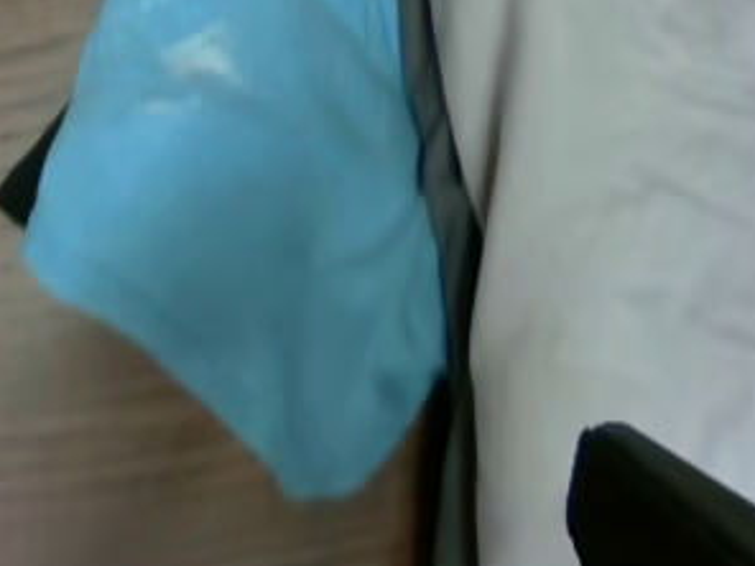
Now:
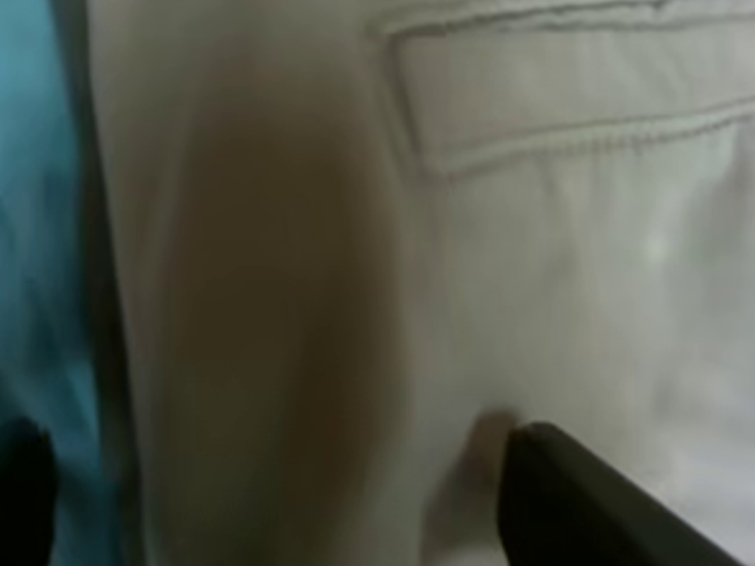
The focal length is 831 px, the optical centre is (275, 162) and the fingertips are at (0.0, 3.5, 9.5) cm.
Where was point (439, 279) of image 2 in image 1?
out of view
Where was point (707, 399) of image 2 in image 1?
[688, 24]
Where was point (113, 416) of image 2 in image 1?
[417, 41]
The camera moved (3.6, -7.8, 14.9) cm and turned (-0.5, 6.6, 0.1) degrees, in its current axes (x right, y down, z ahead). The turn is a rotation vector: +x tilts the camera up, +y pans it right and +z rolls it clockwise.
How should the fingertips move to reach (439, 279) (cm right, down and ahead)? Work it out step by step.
Match in image 1: out of view, so can't triangulate
Estimated depth ≈ 9.9 cm
Right of the camera = (x − centre x) × depth / focal length = (439 − 275) × 9.9 / 831 = 2.0 cm
Down from the camera = (y − centre y) × depth / focal length = (279 − 162) × 9.9 / 831 = 1.4 cm
From the fingertips = (right, down, depth) − fingertips = (2.0, 1.4, 9.9) − (0.0, 3.5, 9.5) = (2.0, -2.1, 0.4) cm
Is that point where the fingertips would close? maybe
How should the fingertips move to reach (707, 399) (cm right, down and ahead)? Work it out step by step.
Match in image 1: (688, 24)
Lens distortion: small
Without the rotation = (688, 24) rotated by (0.5, -6.6, -0.1) degrees = (575, 23)
Shift in y = 23 − 399 = -376 px
Pixels from centre = 23 − 162 = -139 px
Depth = (focal length × move down − pixels from centre × move ahead) / shift = (831 × (-7.8) − (-139) × 14.9) / (-376) = (-6481.8 − (-2071.1)) / (-376) = -4410.7 / (-376) = 11.7 cm
Right of the camera = (x − centre x) × depth / focal length = (707 − 275) × 11.7 / 831 = 6.1 cm
Down from the camera = (y − centre y) × depth / focal length = (399 − 162) × 11.7 / 831 = 3.3 cm
From the fingertips = (right, down, depth) − fingertips = (6.1, 3.3, 11.7) − (0.0, 3.5, 9.5) = (6.1, -0.2, 2.2) cm
Is that point where the fingertips would close? no
